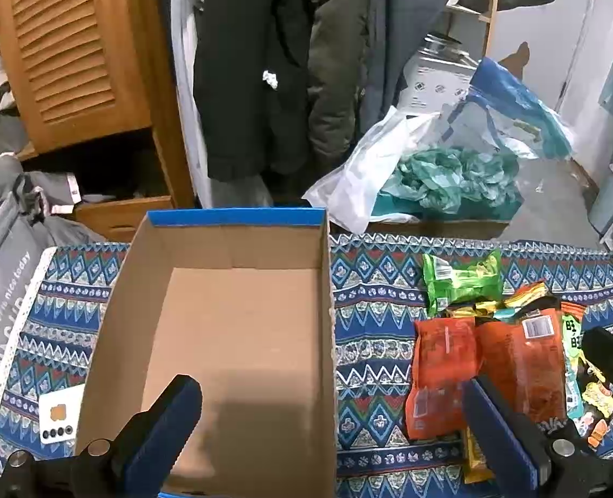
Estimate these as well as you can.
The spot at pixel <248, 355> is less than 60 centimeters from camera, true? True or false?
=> true
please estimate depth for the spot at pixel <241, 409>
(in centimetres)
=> approximately 32.8 centimeters
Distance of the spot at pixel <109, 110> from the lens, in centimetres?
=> approximately 59.9 centimeters
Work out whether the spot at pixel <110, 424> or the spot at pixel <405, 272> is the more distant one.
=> the spot at pixel <405, 272>
